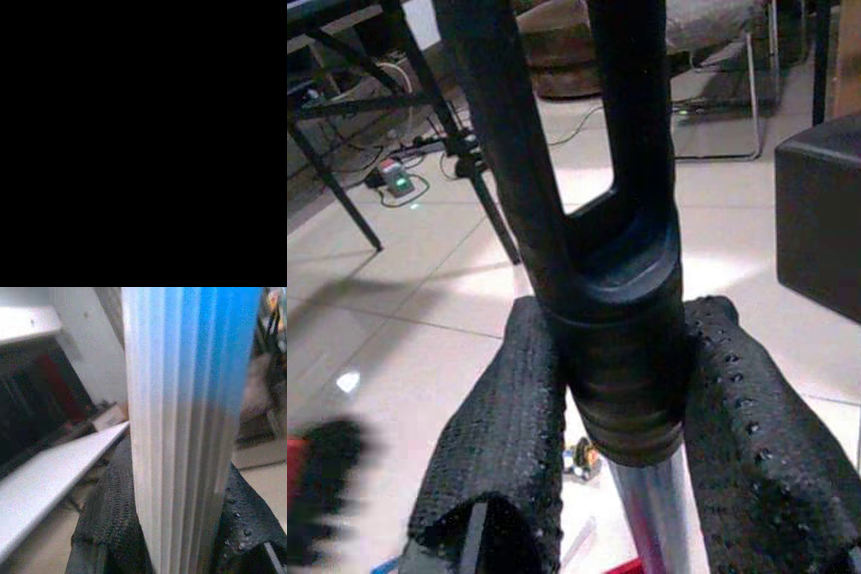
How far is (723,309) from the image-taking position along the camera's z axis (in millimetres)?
91

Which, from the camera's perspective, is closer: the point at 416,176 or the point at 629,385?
the point at 629,385

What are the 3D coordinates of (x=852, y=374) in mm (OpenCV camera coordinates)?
(445, 139, 756)

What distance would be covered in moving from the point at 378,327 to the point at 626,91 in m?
1.266

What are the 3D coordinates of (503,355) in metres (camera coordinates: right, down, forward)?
(-0.010, 0.010, 0.073)

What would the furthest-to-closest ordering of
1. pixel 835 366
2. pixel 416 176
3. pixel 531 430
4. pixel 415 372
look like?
pixel 416 176
pixel 415 372
pixel 835 366
pixel 531 430

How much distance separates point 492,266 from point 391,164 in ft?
2.591

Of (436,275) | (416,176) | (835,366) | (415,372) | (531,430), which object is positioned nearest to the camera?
(531,430)

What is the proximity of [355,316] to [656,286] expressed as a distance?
135.0cm

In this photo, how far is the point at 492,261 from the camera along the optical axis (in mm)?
1301

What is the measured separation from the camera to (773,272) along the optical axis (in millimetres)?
962

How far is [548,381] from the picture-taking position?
0.069m

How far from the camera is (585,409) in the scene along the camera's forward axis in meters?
0.090

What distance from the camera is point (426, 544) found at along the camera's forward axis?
2.20 inches

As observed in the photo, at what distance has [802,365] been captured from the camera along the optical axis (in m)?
0.793

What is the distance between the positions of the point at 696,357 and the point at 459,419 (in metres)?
0.039

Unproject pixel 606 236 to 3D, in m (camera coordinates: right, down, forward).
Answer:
(0.005, -0.007, 0.071)

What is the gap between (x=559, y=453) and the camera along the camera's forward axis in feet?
0.205

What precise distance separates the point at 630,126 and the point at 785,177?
82.2 cm

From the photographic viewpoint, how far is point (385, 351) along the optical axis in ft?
3.744

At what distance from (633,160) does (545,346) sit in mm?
31

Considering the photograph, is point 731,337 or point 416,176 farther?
point 416,176
